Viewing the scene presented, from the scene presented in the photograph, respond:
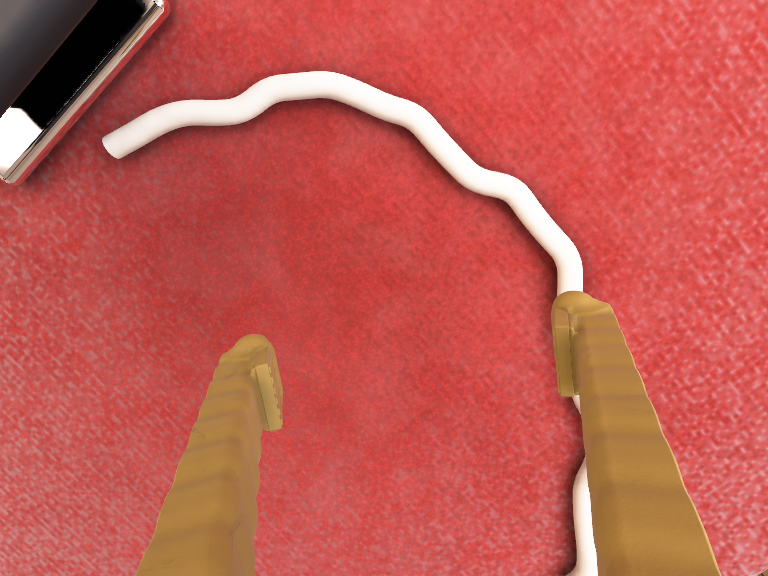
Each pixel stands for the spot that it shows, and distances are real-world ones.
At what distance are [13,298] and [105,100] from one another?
0.551ft

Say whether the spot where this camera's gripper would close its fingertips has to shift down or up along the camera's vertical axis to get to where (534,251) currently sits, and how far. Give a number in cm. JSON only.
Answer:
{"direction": "up", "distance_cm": 5.7}

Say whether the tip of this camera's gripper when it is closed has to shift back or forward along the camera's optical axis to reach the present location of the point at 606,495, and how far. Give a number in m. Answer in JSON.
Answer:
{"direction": "back", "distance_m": 0.142}

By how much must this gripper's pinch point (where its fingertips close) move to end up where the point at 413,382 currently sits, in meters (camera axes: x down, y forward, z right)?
(0.038, 0.096, 0.007)

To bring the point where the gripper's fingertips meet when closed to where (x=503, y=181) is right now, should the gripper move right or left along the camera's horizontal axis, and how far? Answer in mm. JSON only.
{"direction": "right", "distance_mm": 61}

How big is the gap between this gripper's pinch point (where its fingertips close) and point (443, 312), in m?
0.09

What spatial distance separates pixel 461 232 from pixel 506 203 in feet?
0.12

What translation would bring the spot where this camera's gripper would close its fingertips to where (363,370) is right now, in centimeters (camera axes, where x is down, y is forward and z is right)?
(2.9, 9.6, -3.0)

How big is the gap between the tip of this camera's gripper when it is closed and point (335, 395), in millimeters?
125

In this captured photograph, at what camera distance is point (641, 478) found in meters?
0.09

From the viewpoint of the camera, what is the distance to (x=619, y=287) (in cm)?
30.3

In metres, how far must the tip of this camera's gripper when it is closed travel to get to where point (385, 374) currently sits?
0.10

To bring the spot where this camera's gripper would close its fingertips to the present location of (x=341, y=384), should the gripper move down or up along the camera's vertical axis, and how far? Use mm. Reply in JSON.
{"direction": "down", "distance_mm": 41}

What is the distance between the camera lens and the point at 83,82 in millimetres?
283

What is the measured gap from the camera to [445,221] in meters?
0.30

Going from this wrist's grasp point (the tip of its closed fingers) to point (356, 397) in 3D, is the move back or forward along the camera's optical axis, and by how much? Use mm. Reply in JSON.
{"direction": "forward", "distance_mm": 101}

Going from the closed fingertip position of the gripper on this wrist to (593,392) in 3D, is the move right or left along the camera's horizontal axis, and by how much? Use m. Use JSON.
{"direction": "right", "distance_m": 0.048}

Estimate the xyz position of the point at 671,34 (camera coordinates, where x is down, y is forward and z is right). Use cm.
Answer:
(-15.6, 27.0, 17.7)

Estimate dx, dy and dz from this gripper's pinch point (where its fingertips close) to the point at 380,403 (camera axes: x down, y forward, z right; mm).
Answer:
(55, 101, -17)

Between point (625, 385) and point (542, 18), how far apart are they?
24.5cm
